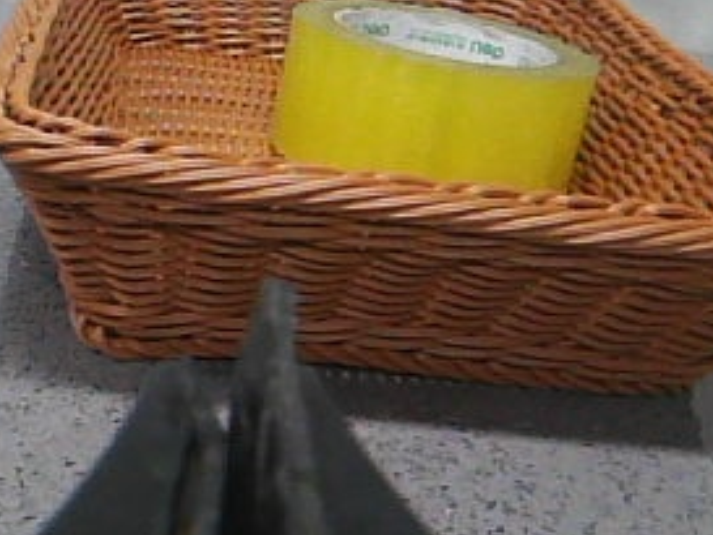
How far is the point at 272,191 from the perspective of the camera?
0.943ft

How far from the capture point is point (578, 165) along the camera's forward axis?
49.0 centimetres

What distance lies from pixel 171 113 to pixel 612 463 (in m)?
0.248

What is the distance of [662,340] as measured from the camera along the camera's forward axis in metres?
0.345

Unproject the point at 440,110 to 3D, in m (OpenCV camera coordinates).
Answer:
(0.027, -0.051, 0.416)

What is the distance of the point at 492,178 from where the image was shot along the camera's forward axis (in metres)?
0.429

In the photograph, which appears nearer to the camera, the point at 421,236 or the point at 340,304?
the point at 421,236

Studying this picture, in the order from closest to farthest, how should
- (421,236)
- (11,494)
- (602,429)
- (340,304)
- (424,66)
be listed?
1. (11,494)
2. (421,236)
3. (340,304)
4. (602,429)
5. (424,66)

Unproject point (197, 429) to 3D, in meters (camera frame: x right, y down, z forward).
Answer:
(-0.013, 0.014, 0.108)

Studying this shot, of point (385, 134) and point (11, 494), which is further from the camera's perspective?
point (385, 134)

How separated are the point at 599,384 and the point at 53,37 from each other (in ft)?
0.644

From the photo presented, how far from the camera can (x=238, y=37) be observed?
0.596 meters

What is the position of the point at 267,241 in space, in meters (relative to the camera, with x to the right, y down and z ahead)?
(-0.021, -0.006, 0.304)

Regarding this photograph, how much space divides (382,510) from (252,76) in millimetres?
490

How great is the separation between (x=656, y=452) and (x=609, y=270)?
56 mm

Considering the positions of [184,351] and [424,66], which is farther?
[424,66]

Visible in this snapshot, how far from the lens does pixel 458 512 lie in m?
0.301

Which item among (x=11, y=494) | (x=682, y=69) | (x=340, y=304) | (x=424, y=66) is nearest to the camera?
(x=11, y=494)

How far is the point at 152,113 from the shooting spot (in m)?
0.505

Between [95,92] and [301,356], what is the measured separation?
16.9cm

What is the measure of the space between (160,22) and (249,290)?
0.988 feet

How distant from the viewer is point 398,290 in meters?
0.321

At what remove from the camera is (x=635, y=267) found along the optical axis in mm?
315
